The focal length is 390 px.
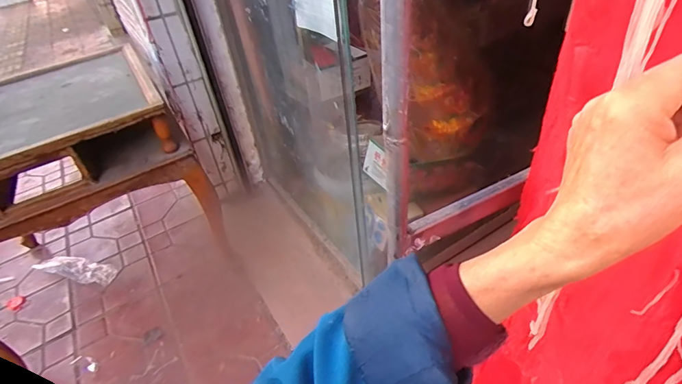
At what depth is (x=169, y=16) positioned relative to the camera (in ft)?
4.489

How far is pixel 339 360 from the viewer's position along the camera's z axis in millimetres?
275

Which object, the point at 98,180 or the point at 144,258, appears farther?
the point at 144,258

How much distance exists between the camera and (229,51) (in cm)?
160.1

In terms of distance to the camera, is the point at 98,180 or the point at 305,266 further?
the point at 305,266

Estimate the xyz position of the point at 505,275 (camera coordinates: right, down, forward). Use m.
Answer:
(0.095, 0.048, 0.224)

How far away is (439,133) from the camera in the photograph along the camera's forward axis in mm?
1116

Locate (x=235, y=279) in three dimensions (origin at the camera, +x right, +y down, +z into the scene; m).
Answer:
(-0.384, 0.317, 1.408)

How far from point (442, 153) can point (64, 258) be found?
1.562 m

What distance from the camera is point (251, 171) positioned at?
1880 mm

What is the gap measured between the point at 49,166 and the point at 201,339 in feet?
4.876

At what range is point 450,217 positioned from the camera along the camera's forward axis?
534mm

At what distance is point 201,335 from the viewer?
1.307 metres

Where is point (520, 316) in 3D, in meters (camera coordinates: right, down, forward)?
(0.238, 0.165, 0.517)

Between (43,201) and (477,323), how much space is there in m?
1.153

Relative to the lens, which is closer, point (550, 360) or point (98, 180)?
point (550, 360)

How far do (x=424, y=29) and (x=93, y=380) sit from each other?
1.480 meters

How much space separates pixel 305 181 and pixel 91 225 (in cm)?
102.8

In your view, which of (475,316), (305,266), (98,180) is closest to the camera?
(475,316)

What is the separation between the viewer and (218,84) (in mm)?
1621

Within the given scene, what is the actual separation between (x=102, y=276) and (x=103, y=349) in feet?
0.970

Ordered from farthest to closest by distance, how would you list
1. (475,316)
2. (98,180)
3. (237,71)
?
(237,71) → (98,180) → (475,316)

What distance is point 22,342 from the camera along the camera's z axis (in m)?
1.428
